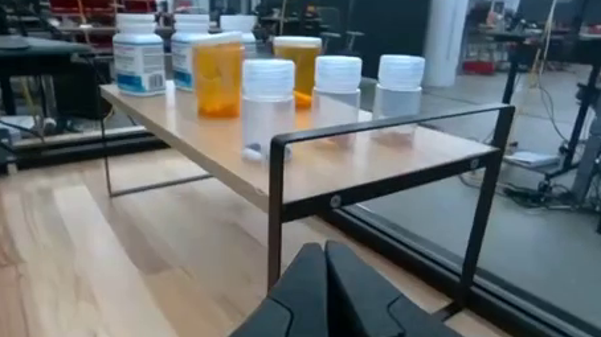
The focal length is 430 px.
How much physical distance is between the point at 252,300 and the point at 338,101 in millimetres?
186

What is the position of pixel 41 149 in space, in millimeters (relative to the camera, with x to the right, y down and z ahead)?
(-405, -29, 649)

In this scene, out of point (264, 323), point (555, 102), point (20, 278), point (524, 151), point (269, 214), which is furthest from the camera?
point (555, 102)

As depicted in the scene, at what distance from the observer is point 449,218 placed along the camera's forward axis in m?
1.741

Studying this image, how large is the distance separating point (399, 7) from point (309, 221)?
3.491 metres

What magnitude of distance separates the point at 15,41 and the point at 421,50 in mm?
3228

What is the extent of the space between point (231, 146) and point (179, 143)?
0.044 meters

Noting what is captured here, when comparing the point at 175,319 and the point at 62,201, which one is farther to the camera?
the point at 62,201

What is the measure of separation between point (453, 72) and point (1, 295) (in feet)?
12.579

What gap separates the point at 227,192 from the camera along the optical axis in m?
0.578

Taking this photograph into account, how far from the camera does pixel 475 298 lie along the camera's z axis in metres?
0.378

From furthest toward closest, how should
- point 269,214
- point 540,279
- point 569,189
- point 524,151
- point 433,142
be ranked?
1. point 524,151
2. point 569,189
3. point 540,279
4. point 433,142
5. point 269,214

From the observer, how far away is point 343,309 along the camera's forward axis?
2.92 inches

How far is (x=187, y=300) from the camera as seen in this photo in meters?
0.363

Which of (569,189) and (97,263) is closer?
(97,263)

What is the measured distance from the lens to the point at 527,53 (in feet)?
7.180

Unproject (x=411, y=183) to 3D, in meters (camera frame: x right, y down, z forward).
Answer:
(0.070, 0.010, 0.279)

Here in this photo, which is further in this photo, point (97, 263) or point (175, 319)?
point (97, 263)

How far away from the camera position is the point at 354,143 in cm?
32.3

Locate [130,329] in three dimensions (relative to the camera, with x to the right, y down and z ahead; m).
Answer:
(-0.134, 0.127, 0.326)

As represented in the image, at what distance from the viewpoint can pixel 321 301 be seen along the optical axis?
0.073m

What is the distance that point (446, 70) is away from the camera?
374.1 centimetres

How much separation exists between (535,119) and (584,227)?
156.8 cm
